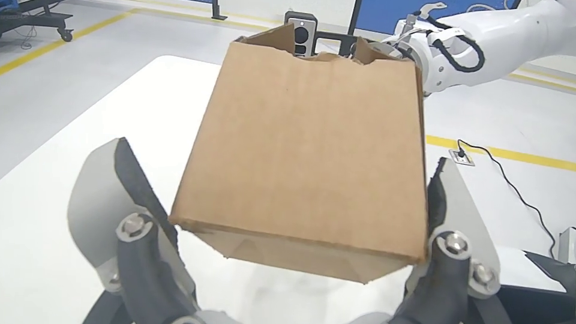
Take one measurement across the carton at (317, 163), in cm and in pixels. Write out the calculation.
Actual size ≈ 8.3 cm
Opposite edges: (191, 150), (424, 175)
Apparent size = √((424 - 191)² + (175 - 150)²) = 234 px
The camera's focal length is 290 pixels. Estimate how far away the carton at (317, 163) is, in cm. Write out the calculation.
Depth = focal length · actual size / apparent size = 290 · 8.3 / 234 = 10.3 cm
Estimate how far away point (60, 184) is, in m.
0.353
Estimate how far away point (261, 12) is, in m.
2.946
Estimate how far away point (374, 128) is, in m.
0.109
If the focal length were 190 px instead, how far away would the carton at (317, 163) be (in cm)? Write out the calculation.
Depth = focal length · actual size / apparent size = 190 · 8.3 / 234 = 6.7 cm
